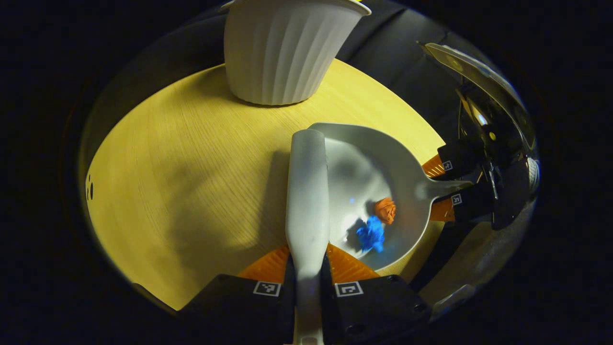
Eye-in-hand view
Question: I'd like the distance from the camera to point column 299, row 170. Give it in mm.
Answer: Roughly 142 mm from the viewpoint.

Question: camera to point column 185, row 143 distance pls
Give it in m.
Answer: It's roughly 0.209 m from the lens.

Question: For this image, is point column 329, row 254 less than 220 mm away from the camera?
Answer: Yes

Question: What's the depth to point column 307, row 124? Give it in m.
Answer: Its depth is about 0.269 m.

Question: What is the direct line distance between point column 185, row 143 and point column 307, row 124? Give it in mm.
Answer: roughly 234 mm

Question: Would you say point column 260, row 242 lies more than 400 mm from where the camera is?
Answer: No

